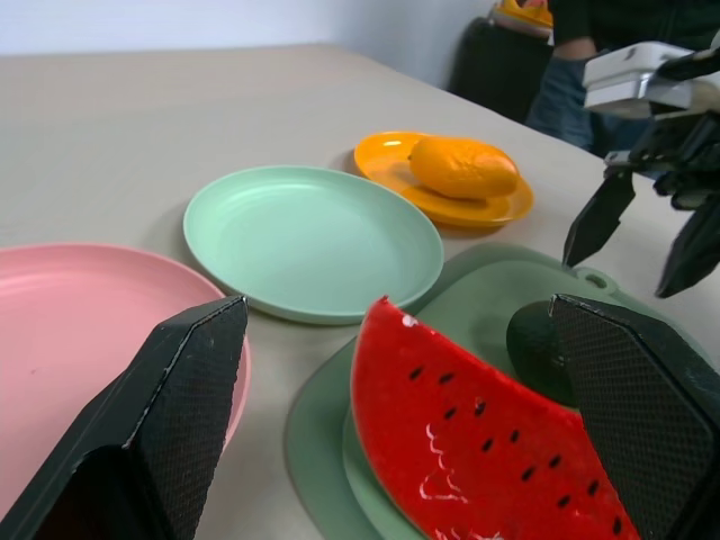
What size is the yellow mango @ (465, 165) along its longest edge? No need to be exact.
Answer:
Estimated 11 cm.
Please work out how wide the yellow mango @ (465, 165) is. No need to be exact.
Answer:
Around 6 cm, I'd say.
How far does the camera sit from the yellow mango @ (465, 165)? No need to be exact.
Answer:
I'd estimate 42 cm.
